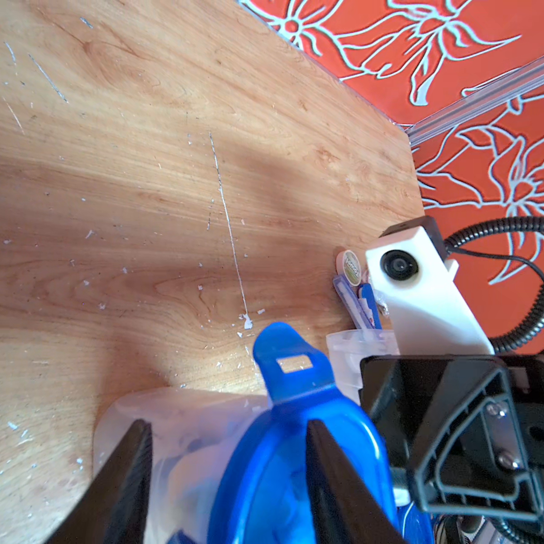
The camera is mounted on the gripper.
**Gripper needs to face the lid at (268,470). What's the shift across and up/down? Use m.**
Right by 0.011 meters, then down by 0.004 meters.

